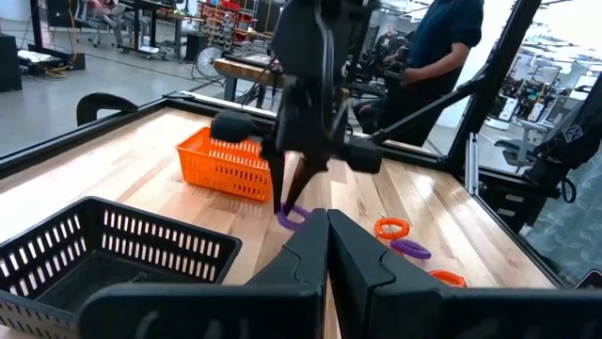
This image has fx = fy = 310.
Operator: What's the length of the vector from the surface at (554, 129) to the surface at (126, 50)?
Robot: 16.9 ft
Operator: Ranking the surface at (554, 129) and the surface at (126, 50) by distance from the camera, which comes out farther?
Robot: The surface at (126, 50)
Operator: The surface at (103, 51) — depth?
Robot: 14.1 ft
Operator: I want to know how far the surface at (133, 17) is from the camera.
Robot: 13.9 ft
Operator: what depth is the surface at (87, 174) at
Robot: 1.4 ft
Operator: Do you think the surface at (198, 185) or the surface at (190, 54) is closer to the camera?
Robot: The surface at (198, 185)
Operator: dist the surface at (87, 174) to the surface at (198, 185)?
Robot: 0.5 ft
